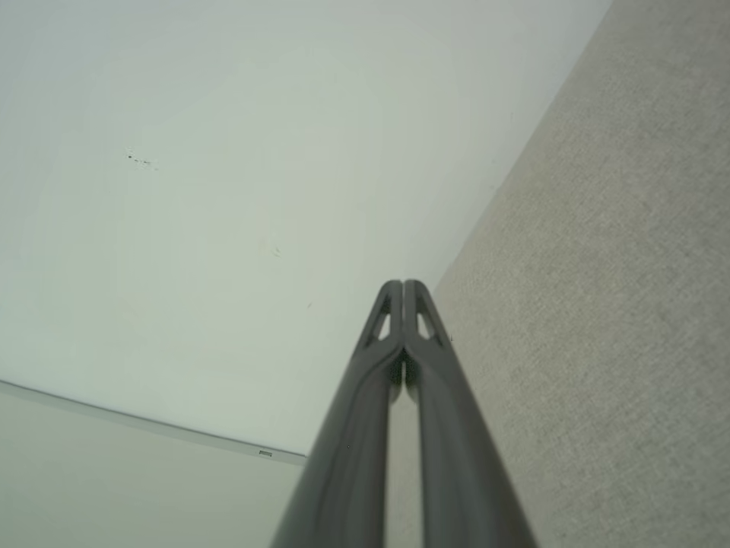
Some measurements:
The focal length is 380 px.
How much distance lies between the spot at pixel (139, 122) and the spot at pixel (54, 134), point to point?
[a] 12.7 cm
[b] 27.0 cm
a
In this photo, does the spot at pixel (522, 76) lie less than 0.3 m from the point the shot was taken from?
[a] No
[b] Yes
a
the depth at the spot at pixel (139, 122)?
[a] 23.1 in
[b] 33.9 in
a
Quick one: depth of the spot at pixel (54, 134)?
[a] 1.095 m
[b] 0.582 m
b
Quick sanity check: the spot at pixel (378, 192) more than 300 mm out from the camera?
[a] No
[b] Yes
b
